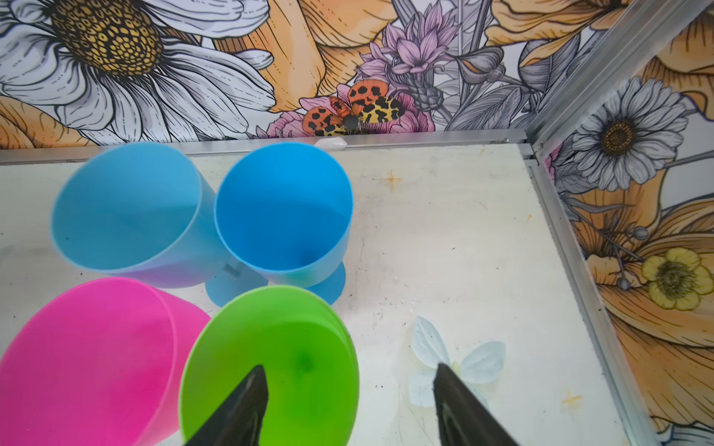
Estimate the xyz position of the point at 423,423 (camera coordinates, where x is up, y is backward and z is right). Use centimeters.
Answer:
(-17.7, -25.2, 7.5)

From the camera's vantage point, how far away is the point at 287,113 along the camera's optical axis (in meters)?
0.362

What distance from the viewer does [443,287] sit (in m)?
0.301

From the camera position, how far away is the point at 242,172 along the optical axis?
164 mm

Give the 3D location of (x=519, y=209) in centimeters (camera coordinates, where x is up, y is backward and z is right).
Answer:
(3.4, -34.2, 23.2)

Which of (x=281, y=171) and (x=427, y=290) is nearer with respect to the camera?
(x=281, y=171)

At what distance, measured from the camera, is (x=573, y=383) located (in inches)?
10.55

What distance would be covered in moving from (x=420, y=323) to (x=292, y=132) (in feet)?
1.042

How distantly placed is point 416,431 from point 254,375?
0.771 feet

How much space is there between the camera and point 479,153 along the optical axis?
1.226 feet

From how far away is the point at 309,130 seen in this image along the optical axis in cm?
39.1

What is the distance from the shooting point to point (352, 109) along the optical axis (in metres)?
0.363

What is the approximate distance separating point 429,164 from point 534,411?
0.297 metres

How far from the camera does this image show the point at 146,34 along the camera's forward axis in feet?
0.854

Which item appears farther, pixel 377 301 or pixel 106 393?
pixel 377 301

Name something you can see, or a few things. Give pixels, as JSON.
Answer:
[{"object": "standing green glass", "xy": [294, 339]}]

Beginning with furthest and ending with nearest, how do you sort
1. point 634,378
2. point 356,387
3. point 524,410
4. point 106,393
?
1. point 634,378
2. point 524,410
3. point 106,393
4. point 356,387

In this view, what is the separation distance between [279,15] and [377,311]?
31.2cm
